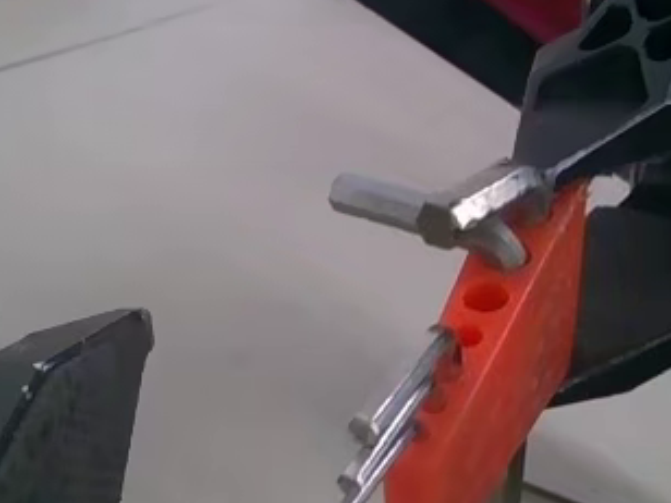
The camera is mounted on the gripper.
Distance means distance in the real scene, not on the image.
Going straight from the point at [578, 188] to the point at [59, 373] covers 6.5 cm.
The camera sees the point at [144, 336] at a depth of 10.1 cm.
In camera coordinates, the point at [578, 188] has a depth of 10.6 cm.
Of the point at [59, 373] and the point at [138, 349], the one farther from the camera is the point at [138, 349].
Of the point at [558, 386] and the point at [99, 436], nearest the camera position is the point at [99, 436].
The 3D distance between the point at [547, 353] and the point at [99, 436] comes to 5.5 cm.
